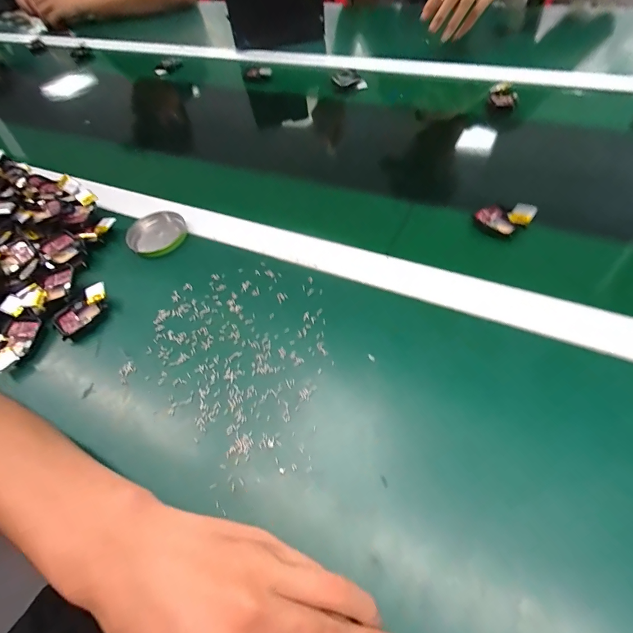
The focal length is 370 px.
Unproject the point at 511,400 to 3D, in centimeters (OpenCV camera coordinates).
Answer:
(17.2, 7.4, 32.6)

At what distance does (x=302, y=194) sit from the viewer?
1.645 ft

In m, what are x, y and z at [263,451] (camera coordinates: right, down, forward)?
(-0.040, 0.101, 0.276)

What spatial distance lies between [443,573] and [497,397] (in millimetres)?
164

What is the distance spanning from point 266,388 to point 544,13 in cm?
106.4

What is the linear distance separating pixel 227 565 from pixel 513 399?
10.40 inches

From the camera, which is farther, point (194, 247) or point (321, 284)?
point (194, 247)

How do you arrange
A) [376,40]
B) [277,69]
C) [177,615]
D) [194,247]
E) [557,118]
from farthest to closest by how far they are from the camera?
[376,40] > [277,69] > [557,118] > [194,247] > [177,615]

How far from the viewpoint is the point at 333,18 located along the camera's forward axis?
0.90 meters

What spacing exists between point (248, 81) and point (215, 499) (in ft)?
2.29

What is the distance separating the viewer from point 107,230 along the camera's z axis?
425 millimetres

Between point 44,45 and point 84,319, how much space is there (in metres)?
0.86

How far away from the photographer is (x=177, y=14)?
3.118 feet

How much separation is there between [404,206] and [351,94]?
29.6cm

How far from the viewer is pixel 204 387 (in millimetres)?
310

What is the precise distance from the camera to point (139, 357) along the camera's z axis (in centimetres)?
33.5

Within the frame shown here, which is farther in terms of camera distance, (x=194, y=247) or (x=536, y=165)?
(x=536, y=165)

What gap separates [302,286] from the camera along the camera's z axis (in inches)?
14.11

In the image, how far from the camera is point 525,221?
0.37 m

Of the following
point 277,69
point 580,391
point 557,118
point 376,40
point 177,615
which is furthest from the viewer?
point 376,40

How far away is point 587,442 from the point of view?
1.005 ft

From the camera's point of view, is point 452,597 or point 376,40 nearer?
point 452,597

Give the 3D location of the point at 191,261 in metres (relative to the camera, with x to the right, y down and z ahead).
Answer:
(-0.135, -0.059, 0.400)
